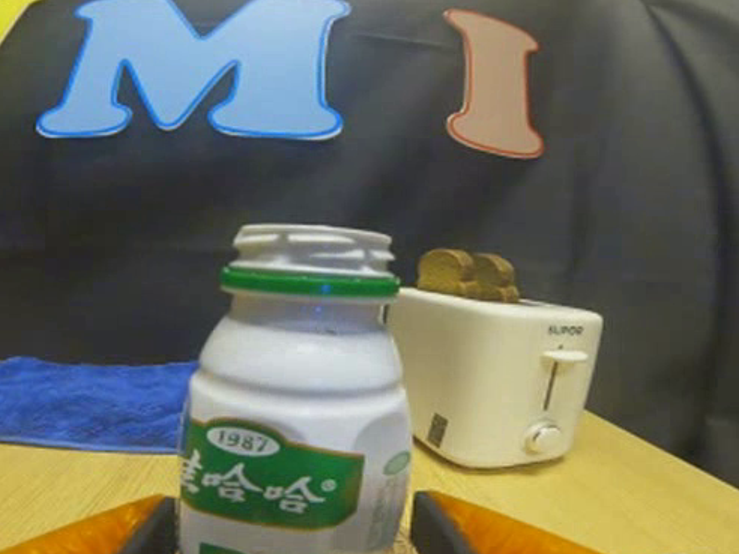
Pixel (457, 72): how much farther than pixel (33, 131), in m? Something like 0.148 meters.
Depth of pixel (129, 358) from the viewer, in m? About 0.456 meters from the camera.
Along the viewing direction, how far away is the white toaster at pixel (494, 379), in m? 0.320 meters, roughly.
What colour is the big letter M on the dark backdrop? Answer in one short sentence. The letter M is blue.
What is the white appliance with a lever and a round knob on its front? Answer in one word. Toaster
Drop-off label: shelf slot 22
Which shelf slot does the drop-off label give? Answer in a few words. Shelf slot 22
What distance separates the blue cloth at pixel (36, 401) from the camera, in m? Looks like 0.264 meters.
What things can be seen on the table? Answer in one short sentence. There is an open bottle, a toaster with bread in it, and a blue cloth.
